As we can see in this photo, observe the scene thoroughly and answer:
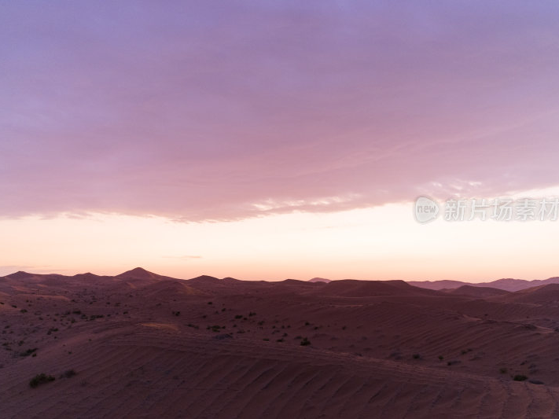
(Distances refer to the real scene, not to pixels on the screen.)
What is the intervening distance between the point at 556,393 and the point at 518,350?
6689 mm

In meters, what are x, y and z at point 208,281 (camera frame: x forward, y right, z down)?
(73.79, -13.08, 13.41)

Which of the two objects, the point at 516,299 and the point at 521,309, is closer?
the point at 521,309

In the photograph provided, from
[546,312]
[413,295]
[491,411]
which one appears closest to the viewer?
[491,411]

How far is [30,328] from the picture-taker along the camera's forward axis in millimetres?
21829

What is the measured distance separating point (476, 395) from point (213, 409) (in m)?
5.26

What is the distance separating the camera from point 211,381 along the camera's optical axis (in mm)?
9050

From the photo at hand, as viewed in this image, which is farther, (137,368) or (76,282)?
(76,282)

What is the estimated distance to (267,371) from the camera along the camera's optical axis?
9330mm

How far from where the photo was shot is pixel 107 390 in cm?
893

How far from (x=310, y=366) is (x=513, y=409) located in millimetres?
4123

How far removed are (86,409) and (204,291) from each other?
41247mm

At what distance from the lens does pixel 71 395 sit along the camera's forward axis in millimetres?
8868

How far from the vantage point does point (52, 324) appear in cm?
2243

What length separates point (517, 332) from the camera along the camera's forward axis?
15.9 metres

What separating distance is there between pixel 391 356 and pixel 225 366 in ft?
23.7

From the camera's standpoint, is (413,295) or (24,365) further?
(413,295)

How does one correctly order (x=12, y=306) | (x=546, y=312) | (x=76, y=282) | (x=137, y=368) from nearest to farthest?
(x=137, y=368) < (x=546, y=312) < (x=12, y=306) < (x=76, y=282)

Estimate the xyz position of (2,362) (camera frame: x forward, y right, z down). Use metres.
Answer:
(14.26, -9.93, 5.49)

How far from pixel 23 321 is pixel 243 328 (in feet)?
48.4

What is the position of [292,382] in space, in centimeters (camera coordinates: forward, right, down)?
(883, 29, 382)

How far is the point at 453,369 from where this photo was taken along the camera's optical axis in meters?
12.4

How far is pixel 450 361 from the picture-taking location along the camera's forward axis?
532 inches
